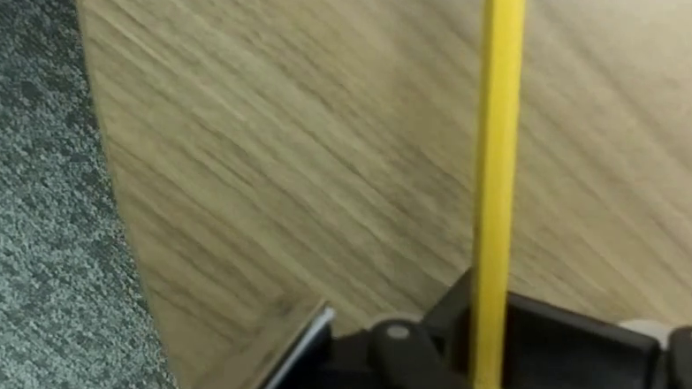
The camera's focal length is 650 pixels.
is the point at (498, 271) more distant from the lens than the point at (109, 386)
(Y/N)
N.
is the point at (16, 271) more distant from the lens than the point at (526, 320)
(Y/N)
Y.
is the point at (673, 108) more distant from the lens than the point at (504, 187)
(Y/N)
Y.
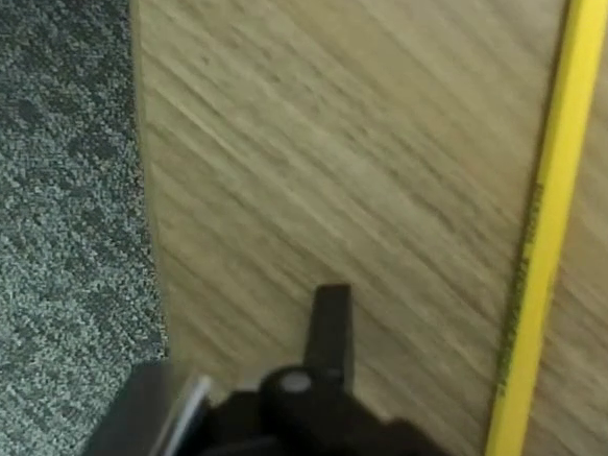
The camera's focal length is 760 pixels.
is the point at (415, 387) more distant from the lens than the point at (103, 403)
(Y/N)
N.
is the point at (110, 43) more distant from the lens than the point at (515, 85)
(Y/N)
Y.
